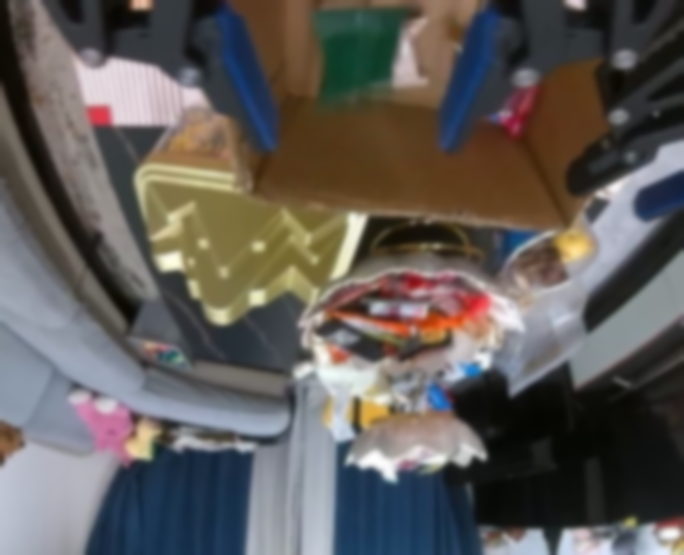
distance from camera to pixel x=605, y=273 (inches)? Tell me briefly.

48.9 inches.

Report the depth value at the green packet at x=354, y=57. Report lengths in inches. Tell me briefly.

Depth: 10.0 inches.

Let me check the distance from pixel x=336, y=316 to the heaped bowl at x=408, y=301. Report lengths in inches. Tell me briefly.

Roughly 3.4 inches.

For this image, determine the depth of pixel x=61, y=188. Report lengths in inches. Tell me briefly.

The depth is 36.3 inches.

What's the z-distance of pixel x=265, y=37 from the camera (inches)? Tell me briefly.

It's about 8.0 inches away.

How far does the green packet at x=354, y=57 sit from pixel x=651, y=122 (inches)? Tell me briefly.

About 9.5 inches, straight-line.

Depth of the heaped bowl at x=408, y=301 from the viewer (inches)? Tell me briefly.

Roughly 15.4 inches from the viewpoint.

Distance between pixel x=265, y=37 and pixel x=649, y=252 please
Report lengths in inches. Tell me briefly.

They're about 59.9 inches apart.

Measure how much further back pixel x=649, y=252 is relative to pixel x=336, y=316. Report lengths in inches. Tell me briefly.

That's about 24.0 inches.

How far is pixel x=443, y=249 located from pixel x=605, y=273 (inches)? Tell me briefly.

I get 52.1 inches.

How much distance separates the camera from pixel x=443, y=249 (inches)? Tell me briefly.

15.7 inches or so.

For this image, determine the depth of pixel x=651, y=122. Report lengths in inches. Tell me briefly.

Looks like 2.9 inches.

